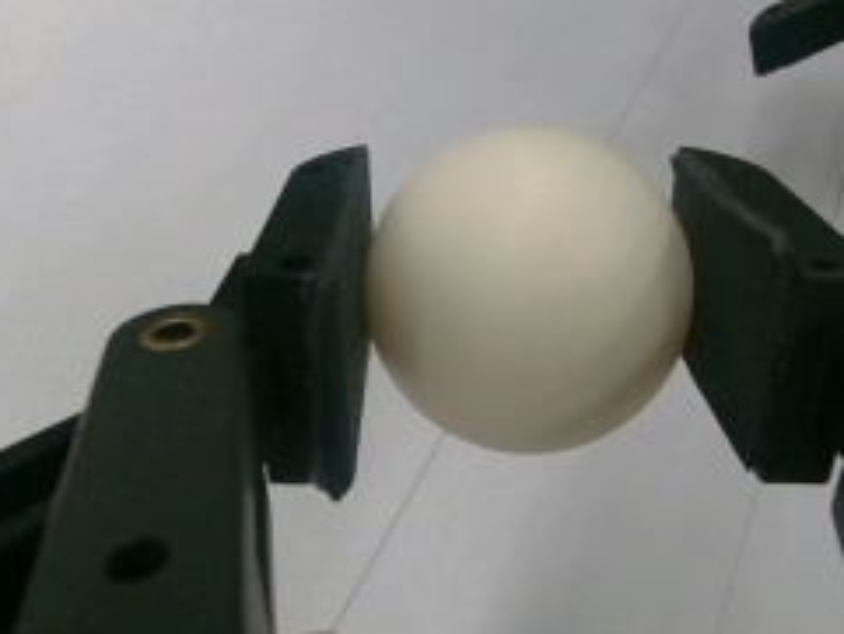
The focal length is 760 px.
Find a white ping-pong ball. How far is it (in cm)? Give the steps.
Pixel: (527, 278)
Opposite edges: (528, 131), (528, 450)
Size in pixels = 450 - 131 = 319 px
Actual size ≈ 4.3 cm
Distance = focal length * actual size / size in pixels = 760 * 4.3 / 319 = 10.2 cm
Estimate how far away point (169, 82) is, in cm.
31.7
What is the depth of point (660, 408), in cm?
24.5
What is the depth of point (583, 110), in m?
0.330
